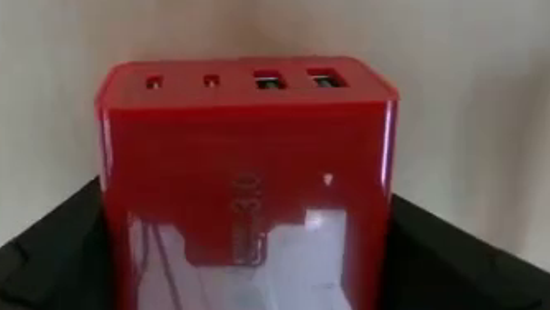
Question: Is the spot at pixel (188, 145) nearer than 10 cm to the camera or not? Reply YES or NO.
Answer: YES.

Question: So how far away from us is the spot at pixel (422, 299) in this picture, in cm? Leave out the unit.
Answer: 8.3

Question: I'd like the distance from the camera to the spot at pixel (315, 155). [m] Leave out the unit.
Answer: 0.077

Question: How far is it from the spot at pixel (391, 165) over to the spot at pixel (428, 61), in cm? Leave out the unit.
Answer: 2.4

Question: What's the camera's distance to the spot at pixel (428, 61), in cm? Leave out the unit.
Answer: 9.4

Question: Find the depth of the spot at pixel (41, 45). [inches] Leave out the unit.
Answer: 3.2

